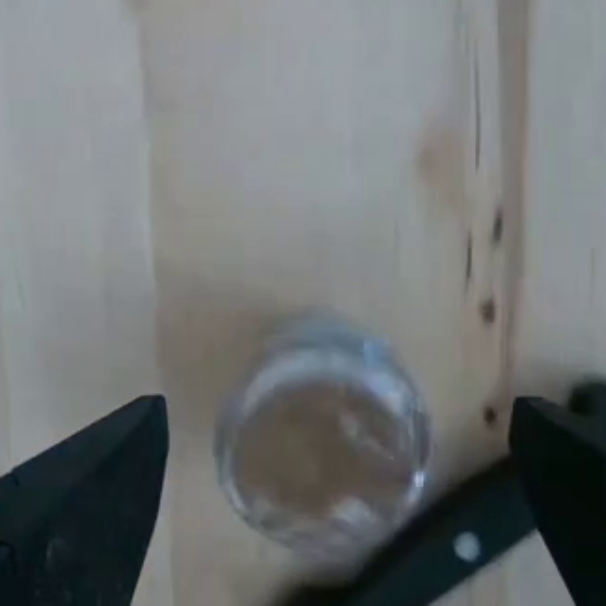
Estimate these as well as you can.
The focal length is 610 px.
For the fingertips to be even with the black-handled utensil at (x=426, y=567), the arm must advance 2 cm.
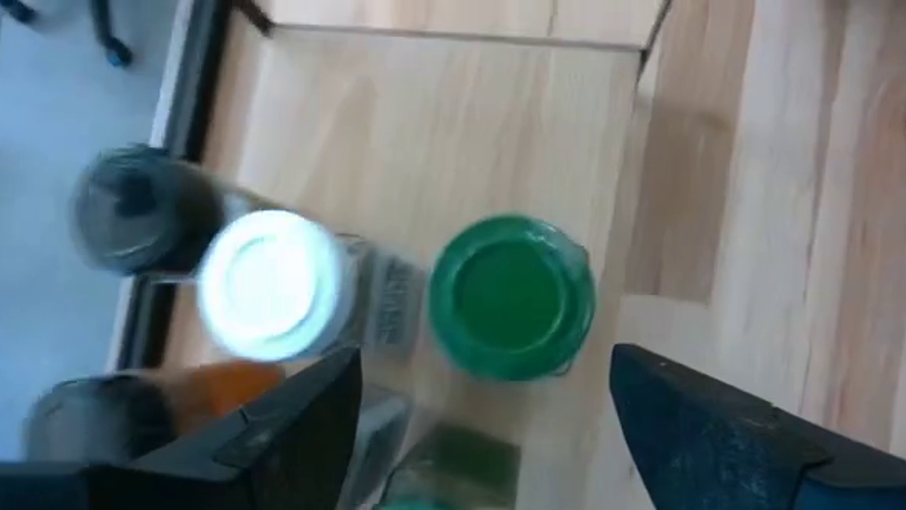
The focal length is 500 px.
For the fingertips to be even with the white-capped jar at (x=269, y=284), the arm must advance 4 cm.
